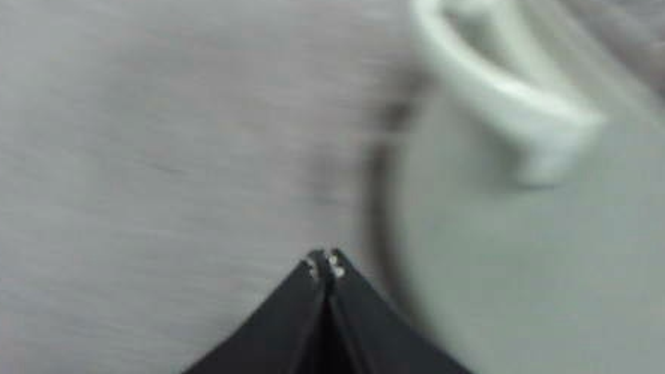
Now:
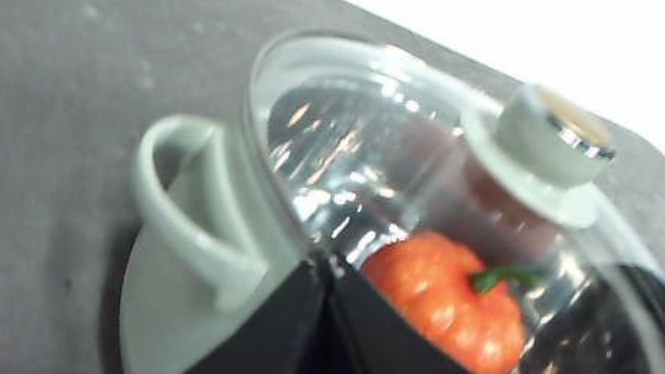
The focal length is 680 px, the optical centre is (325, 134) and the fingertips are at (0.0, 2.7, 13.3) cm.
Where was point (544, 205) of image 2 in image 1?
out of view
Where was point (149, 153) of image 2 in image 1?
[431, 13]
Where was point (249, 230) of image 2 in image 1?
[569, 79]
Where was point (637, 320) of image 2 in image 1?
out of view
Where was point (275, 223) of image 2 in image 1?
[601, 66]
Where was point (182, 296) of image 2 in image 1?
[476, 175]
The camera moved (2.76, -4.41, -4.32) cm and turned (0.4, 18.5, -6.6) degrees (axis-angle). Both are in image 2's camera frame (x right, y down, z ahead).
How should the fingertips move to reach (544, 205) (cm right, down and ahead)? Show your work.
Same point in image 1: out of view, so can't triangulate
Estimated depth ≈ 26.3 cm
Right of the camera = (x - centre x) · depth / focal length = (544 - 325) · 26.3 / 680 = 8.5 cm
Down from the camera = (y - centre y) · depth / focal length = (205 - 134) · 26.3 / 680 = 2.7 cm
From the fingertips = (right, down, depth) - fingertips = (8.5, 2.7, 26.3) - (0.0, 2.7, 13.3) = (8.5, 0.0, 13.0) cm
Would the fingertips close on that exact spot? no
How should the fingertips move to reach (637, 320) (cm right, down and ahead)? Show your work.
Same point in image 1: out of view, so can't triangulate
Estimated depth ≈ 33.9 cm
Right of the camera ≈ 15.4 cm
Down from the camera ≈ 9.2 cm
From the fingertips = (right, down, depth) - fingertips = (15.4, 9.2, 33.9) - (0.0, 2.7, 13.3) = (15.4, 6.5, 20.6) cm
Would the fingertips close on that exact spot? no
